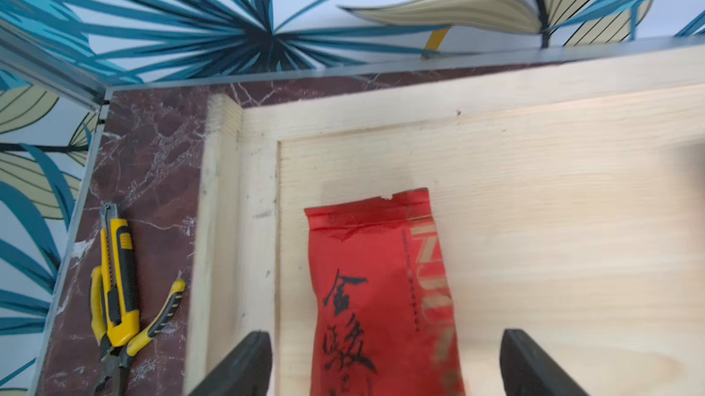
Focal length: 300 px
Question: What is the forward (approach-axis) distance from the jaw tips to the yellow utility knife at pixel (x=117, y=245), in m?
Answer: 0.220 metres

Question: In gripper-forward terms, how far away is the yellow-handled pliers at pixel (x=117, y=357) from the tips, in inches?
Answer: 5.7 inches

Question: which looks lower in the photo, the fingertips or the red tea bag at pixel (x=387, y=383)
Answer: the red tea bag at pixel (x=387, y=383)

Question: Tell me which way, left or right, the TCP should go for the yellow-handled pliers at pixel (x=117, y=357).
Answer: left

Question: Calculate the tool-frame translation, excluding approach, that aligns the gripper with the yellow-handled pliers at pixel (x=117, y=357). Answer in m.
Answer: 0.292 metres to the left, then 0.229 metres down

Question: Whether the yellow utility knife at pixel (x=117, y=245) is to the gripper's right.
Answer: no

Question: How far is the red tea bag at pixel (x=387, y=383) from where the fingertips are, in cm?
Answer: 2.1 centimetres

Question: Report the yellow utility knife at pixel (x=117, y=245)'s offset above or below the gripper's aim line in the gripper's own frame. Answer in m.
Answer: 0.145 metres down

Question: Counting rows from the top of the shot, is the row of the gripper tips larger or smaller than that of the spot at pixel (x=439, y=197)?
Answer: larger

